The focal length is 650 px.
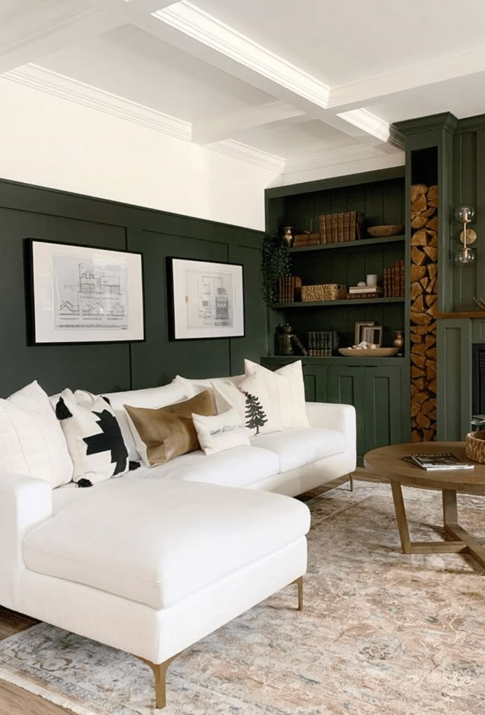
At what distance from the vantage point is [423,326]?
5.07 metres

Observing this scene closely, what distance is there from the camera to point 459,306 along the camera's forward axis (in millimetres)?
5008

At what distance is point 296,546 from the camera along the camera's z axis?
258 cm

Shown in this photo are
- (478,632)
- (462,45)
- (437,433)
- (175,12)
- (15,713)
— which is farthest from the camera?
(437,433)

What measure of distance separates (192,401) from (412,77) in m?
2.44

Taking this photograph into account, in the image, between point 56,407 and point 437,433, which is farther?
point 437,433

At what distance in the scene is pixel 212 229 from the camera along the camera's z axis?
5332 mm

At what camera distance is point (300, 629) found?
2498 millimetres

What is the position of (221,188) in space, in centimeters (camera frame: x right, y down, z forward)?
(-17, -142, 546)

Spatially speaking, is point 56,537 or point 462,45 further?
point 462,45

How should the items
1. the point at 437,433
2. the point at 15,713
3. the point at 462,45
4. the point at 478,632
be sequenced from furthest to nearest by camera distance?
the point at 437,433, the point at 462,45, the point at 478,632, the point at 15,713

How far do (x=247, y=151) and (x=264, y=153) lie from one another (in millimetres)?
238

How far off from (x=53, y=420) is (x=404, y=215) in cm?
368

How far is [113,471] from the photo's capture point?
3.17 metres

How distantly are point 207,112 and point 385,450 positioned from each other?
110 inches

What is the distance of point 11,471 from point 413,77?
10.9ft

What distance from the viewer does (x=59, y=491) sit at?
2.87 metres

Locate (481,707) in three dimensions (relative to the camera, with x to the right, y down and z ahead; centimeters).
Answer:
(72, 106, 195)

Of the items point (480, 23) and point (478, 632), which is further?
point (480, 23)

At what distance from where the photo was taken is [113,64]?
151 inches

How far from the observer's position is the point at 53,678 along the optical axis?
7.13 feet

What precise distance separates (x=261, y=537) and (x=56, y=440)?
111cm

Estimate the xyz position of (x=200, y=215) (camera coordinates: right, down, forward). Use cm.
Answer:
(-34, -114, 522)
